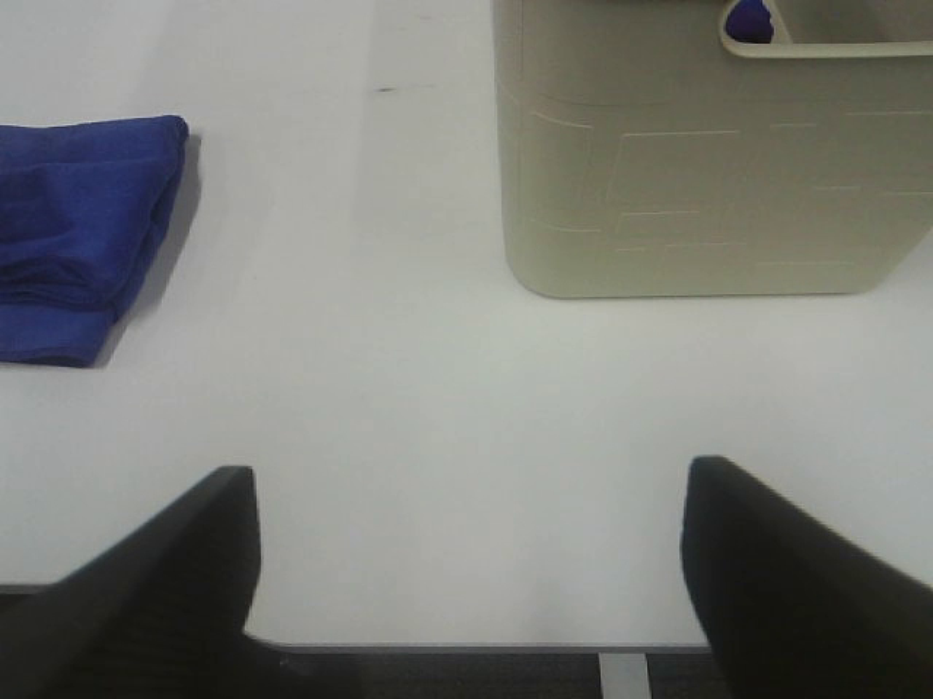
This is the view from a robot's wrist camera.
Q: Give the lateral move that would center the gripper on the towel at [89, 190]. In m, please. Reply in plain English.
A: The left-right offset of the towel at [89, 190] with respect to the end effector is 0.196 m to the left.
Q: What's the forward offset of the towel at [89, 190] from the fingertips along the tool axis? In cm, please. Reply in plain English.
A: The fingertips would draw even with the towel at [89, 190] after a forward move of 29.7 cm.
